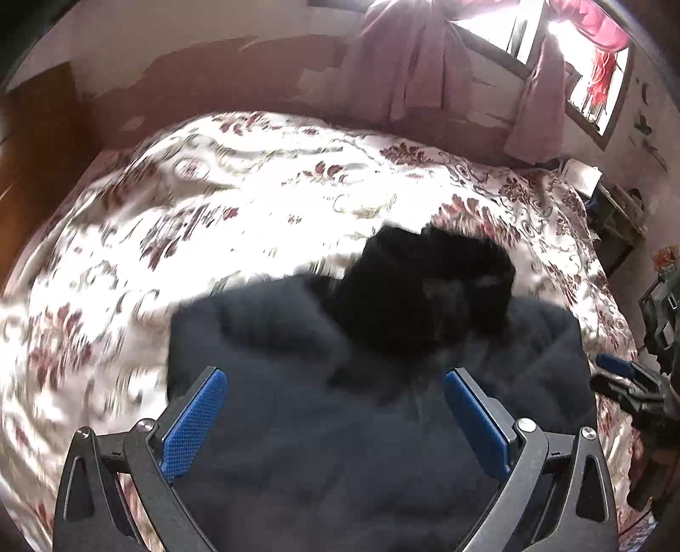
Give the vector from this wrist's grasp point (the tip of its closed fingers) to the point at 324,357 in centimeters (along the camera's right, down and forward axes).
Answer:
(-0.8, 2.1, 9.8)

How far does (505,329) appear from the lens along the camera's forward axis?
295 millimetres

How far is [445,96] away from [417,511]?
1.071 metres

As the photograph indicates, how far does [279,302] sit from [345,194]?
9.65 inches

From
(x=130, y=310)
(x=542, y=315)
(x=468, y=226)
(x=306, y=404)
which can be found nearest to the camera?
(x=306, y=404)

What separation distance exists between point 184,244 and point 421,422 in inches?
13.27

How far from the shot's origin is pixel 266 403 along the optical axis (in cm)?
18.6

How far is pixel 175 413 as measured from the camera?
7.3 cm

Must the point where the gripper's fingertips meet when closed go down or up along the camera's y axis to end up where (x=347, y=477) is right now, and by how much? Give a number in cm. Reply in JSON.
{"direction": "down", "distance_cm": 9.4}

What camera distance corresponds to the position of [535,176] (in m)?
0.820

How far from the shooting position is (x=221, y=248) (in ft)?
0.978

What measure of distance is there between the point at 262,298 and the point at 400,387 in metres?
0.158

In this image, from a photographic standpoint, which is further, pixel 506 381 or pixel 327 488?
pixel 506 381

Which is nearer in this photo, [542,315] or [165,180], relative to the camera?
[542,315]

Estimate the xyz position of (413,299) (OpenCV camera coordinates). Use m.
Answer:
(0.077, 0.004, 0.249)

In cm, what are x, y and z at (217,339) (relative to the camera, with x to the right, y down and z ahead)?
(-10.0, 3.7, 20.7)

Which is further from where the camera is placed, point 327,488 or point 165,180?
point 165,180

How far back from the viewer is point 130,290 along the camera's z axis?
0.900 feet

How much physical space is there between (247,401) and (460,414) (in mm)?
151

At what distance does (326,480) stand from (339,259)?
25.0cm

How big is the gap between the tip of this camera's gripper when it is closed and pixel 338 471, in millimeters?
93

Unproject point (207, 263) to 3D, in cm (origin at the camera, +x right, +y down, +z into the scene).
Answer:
(-15.0, -3.8, 28.4)

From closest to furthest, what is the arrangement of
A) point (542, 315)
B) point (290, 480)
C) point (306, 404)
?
point (290, 480), point (306, 404), point (542, 315)

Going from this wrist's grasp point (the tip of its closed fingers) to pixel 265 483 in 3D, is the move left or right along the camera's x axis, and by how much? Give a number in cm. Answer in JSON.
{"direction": "left", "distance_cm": 4.6}

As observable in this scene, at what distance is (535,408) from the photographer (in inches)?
8.34

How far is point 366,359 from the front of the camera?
24.4 cm

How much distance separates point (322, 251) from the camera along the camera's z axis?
12.98 inches
